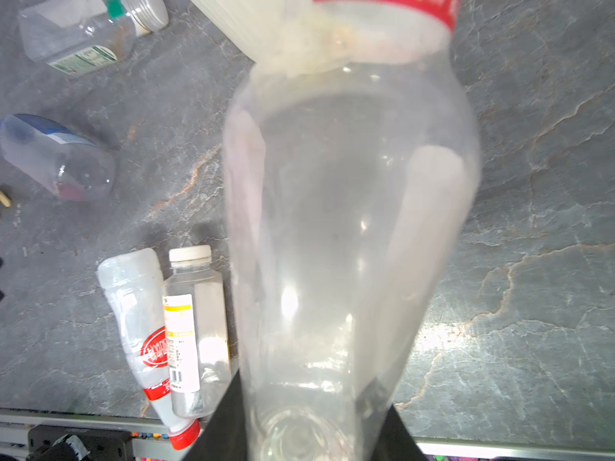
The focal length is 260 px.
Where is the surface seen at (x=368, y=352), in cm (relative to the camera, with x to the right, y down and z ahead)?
(1.6, 3.1, 7.1)

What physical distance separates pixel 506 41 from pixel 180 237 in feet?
1.200

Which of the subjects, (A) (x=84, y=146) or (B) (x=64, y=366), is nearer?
(A) (x=84, y=146)

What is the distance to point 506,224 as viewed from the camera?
214 millimetres

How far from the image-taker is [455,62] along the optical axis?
0.722 feet

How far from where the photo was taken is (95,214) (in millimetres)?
352

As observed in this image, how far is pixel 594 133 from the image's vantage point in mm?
196

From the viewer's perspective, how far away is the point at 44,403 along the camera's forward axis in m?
0.394

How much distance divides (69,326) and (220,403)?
1.478 ft

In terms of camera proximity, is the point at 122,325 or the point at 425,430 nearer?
the point at 425,430

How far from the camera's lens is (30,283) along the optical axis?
398 mm

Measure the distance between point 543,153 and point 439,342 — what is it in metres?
0.167

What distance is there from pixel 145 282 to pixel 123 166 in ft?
0.534

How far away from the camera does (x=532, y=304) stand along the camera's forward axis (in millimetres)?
211

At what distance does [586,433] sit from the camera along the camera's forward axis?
0.672ft

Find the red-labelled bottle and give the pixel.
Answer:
(349, 219)

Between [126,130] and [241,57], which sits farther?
[126,130]

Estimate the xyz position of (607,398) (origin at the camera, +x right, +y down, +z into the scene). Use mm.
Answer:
(224, 118, 200)
